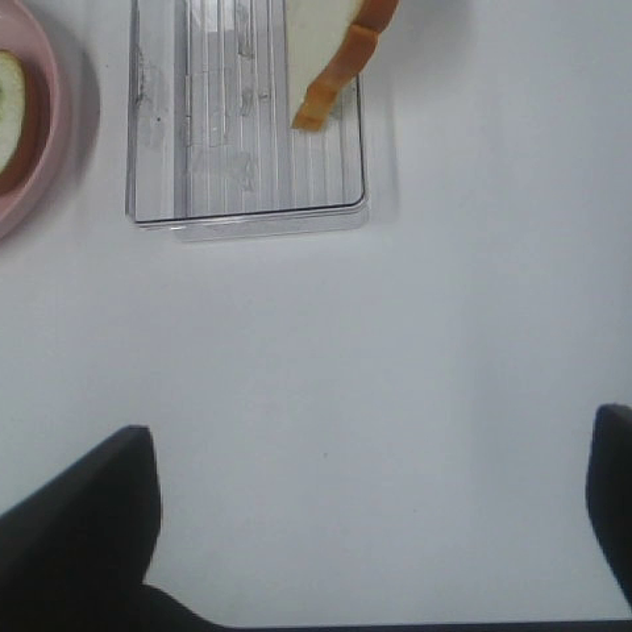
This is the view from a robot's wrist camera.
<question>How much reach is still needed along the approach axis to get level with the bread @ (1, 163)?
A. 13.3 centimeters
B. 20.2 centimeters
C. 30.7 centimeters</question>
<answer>C</answer>
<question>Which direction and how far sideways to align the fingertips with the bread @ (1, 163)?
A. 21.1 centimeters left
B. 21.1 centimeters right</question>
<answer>A</answer>
